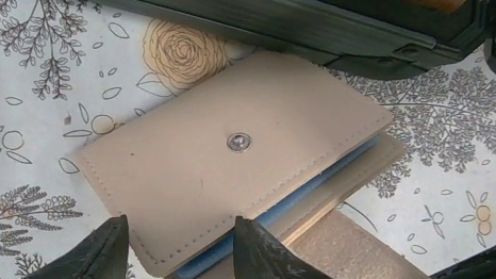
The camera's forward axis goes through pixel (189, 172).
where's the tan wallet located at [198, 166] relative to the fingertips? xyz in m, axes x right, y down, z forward (0.005, -0.021, 0.014)
